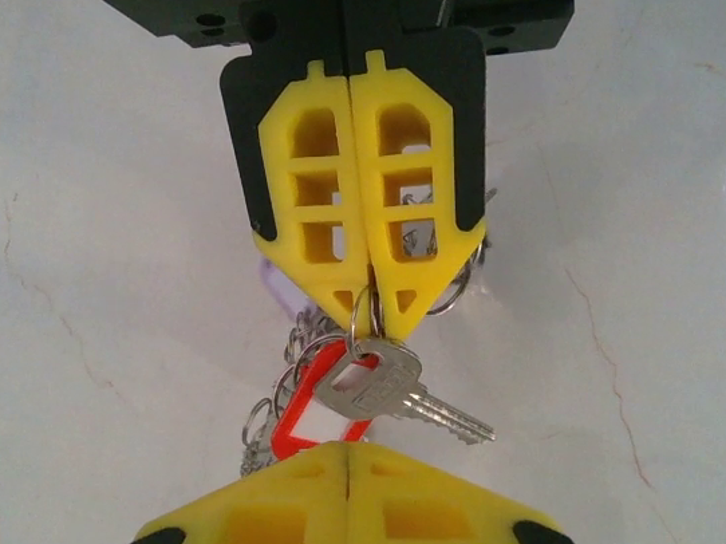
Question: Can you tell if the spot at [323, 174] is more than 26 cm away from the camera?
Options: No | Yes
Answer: No

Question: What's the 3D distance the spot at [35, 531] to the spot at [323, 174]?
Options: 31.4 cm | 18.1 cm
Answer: 31.4 cm

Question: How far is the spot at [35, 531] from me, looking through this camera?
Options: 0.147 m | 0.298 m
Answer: 0.298 m

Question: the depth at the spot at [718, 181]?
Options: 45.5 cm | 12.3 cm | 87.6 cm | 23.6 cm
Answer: 23.6 cm

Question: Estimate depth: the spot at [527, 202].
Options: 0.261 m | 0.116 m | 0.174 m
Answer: 0.261 m

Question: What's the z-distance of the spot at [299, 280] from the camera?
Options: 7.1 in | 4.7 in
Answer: 4.7 in

